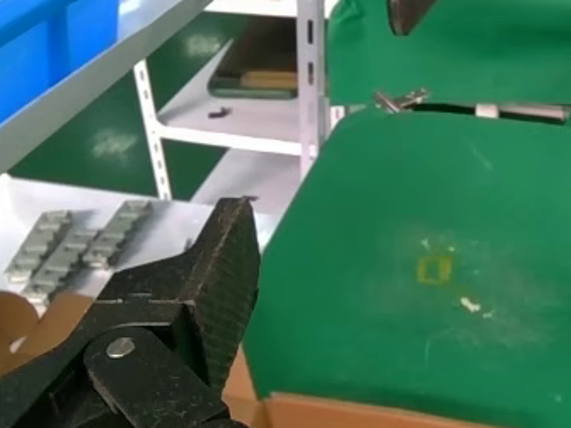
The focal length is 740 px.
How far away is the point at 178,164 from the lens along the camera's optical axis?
2.164m

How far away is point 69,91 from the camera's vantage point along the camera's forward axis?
16.52 inches

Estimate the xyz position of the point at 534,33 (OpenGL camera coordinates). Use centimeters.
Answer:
(45.6, 33.4, -129.9)

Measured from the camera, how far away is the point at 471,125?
34.66 inches

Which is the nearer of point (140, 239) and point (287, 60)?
point (140, 239)

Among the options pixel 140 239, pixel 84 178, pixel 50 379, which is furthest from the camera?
pixel 84 178

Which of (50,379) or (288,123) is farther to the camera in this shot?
(288,123)

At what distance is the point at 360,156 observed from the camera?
846 mm

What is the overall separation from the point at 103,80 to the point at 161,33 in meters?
0.071

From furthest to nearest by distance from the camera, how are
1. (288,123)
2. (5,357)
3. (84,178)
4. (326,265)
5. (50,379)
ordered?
(84,178) > (288,123) > (326,265) > (5,357) > (50,379)

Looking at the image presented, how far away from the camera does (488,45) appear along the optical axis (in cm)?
132.9

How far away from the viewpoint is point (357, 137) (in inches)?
34.57

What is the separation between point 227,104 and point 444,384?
1.434 metres

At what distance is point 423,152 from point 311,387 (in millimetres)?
350

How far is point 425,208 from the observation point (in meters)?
0.757

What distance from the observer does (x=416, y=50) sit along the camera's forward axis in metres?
1.364

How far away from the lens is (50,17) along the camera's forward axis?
0.389m

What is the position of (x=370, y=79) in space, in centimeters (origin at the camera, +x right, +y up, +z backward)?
(16.2, 25.5, -139.2)

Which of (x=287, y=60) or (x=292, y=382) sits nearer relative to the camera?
(x=292, y=382)

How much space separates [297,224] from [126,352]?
0.643 m

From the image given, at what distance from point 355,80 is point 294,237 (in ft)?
2.374

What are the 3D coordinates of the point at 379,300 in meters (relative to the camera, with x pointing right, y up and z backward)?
(0.084, -0.077, -0.660)

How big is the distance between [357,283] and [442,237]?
10.3cm
